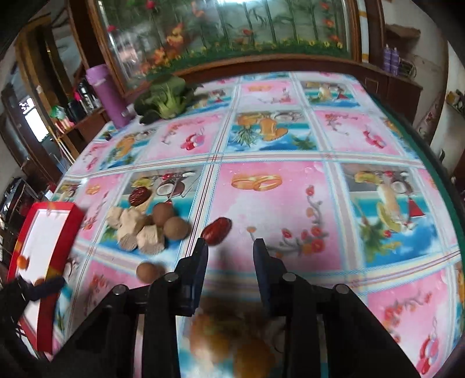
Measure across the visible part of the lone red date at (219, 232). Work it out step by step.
True size: about 1.9 cm
Edges: (210, 222), (224, 239)
Size in the image = sqrt((224 - 210)^2 + (239 - 222)^2) = 22 px
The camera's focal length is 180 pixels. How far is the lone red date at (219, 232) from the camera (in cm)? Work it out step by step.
Depth = focal length * true size / size in the image = 180 * 1.9 / 22 = 15.5 cm
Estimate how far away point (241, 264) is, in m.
0.140
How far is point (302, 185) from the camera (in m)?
0.178
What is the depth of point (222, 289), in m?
0.129
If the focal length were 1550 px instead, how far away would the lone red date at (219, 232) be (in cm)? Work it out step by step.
Depth = focal length * true size / size in the image = 1550 * 1.9 / 22 = 133.9 cm
